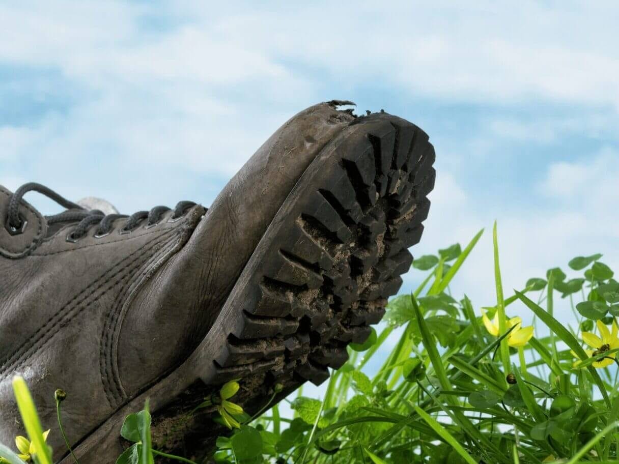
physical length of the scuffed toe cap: 14.8 cm.
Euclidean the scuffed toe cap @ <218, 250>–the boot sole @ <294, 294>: 4.0 cm.
